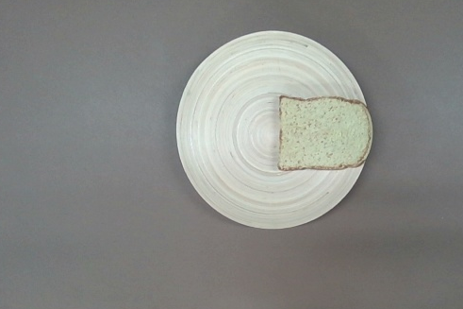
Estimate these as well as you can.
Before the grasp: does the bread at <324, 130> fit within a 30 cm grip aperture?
yep
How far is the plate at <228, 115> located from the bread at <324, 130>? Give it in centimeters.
~15.7 cm
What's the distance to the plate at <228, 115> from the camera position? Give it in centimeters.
~59.1 cm
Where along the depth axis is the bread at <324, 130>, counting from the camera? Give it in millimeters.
~563 mm
